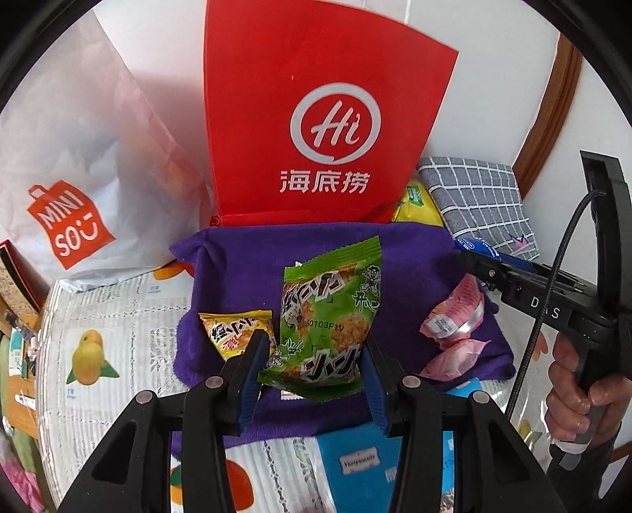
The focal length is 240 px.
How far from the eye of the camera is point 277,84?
143 mm

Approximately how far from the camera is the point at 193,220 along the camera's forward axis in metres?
0.244

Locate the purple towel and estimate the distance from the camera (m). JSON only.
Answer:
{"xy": [410, 284], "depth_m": 0.283}

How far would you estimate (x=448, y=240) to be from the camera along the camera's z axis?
303mm

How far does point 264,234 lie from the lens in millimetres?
261

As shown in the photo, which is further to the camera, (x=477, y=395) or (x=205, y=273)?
(x=205, y=273)

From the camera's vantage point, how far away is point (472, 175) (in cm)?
34.8

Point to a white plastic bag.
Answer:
[79, 157]

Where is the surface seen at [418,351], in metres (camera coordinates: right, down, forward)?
(0.113, 0.082, 0.231)

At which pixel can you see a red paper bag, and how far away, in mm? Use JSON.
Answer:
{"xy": [316, 130], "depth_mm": 185}

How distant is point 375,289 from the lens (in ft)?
0.345

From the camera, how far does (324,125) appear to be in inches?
7.16

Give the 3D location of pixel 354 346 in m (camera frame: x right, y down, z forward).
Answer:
(0.018, 0.031, 0.099)

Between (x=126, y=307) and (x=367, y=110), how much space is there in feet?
1.034

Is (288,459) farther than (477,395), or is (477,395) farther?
(288,459)

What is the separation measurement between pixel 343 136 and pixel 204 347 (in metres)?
0.219

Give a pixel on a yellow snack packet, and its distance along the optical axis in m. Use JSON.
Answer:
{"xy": [233, 331], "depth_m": 0.180}

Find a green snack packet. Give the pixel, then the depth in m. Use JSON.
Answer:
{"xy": [327, 315], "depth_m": 0.103}

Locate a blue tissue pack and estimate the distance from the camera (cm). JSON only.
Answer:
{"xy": [355, 465], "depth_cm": 11.9}

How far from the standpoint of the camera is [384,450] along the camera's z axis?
12.6 cm

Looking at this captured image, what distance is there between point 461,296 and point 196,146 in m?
0.372

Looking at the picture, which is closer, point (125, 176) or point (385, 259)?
point (125, 176)

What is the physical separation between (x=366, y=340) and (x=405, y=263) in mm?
226
